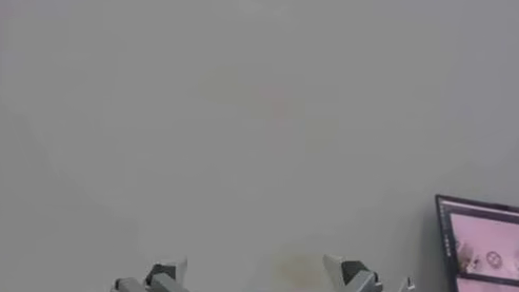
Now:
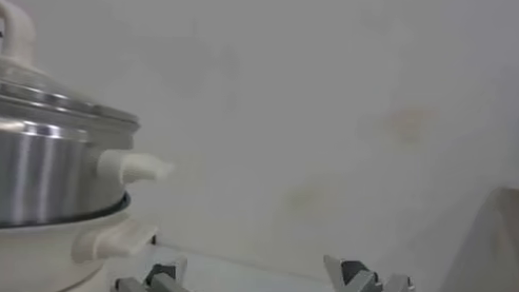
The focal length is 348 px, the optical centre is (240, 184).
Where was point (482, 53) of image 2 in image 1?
[353, 202]
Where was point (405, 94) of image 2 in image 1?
[293, 242]
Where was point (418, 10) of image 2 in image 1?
[295, 169]
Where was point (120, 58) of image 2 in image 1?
[20, 222]
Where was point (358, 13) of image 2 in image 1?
[244, 173]
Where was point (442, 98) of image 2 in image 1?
[326, 243]
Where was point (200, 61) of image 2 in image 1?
[101, 221]
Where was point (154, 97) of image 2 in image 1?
[53, 258]
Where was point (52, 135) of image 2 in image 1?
out of view
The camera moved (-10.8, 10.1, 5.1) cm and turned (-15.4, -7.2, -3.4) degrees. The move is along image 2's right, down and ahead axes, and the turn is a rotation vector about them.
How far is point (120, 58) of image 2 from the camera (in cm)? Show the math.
Match in image 1: (20, 222)
Lens distortion: small
With the camera's turn undone = (20, 222) rotated by (15.4, 7.2, 3.4) degrees = (76, 117)
Shift in y = 117 − 58 = 59 px
Pixels from centre = 117 − 184 = -67 px
Depth = (focal length × move down − pixels from centre × move ahead) ÷ shift = (348 × 10.1 − (-67) × 5.1) ÷ 59 = (3514.8 − (-341.7)) ÷ 59 = 3856.5 ÷ 59 = 65.4 cm
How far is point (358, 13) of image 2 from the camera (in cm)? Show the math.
Match in image 1: (244, 173)
Lens distortion: small
With the camera's turn undone = (244, 173) rotated by (15.4, 7.2, 3.4) degrees = (293, 77)
Shift in x = 293 − 358 = -65 px
Pixels from centre = 293 − 240 = 53 px
Depth = (focal length × move right − pixels from centre × move ahead) ÷ shift = (348 × (-10.8) − 53 × 5.1) ÷ (-65) = (-3758.4 − 270.3) ÷ (-65) = -4028.7 ÷ (-65) = 62.0 cm
